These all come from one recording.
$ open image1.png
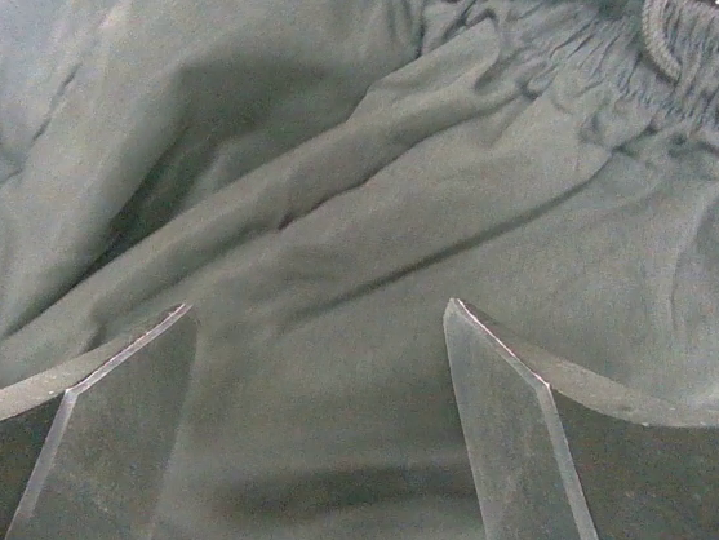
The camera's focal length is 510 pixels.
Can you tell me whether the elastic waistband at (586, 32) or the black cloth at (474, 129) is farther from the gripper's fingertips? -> elastic waistband
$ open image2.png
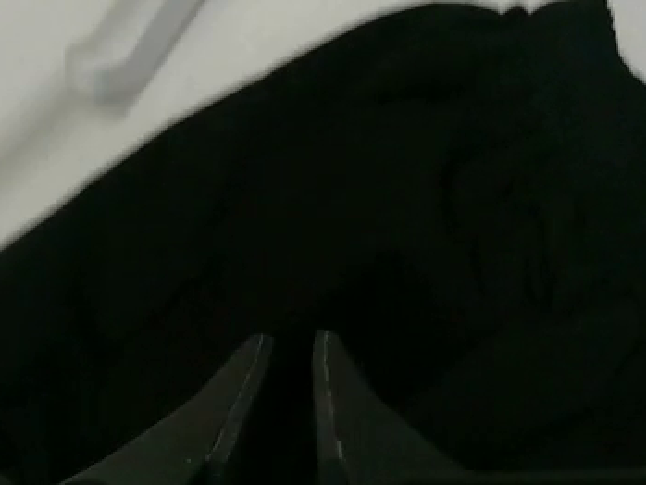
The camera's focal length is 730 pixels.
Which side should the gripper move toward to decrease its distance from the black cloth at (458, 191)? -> right
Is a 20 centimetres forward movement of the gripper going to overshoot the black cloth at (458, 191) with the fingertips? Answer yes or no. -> yes
